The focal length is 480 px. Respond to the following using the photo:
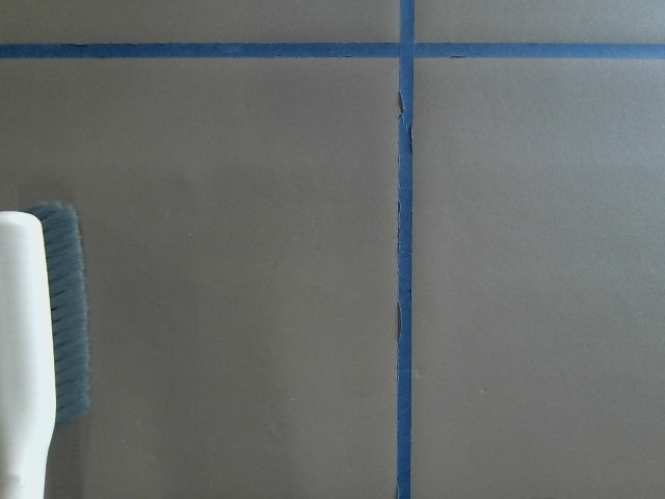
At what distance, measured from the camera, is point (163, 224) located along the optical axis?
1.106 ft

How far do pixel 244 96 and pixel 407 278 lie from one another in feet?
0.559

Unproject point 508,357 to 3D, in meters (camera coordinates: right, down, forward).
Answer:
(0.125, 0.078, 0.344)

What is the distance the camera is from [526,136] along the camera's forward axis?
1.102 feet

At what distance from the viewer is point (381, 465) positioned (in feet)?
1.138

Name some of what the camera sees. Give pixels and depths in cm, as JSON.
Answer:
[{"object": "brush", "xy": [25, 343], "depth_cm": 28.6}]

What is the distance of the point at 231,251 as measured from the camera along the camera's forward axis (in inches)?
13.33

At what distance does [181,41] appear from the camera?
330mm

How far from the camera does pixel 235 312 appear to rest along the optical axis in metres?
0.341

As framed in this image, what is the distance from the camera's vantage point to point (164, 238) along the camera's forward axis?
33.8 centimetres

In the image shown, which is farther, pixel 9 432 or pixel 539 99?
pixel 539 99

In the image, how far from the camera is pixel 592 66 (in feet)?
1.095

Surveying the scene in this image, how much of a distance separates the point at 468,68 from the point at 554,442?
0.899 ft

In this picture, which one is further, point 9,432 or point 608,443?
point 608,443

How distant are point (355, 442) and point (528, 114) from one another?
0.860ft

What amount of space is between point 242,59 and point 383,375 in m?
0.242

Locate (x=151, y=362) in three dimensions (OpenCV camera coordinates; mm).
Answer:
(-130, 82, 343)
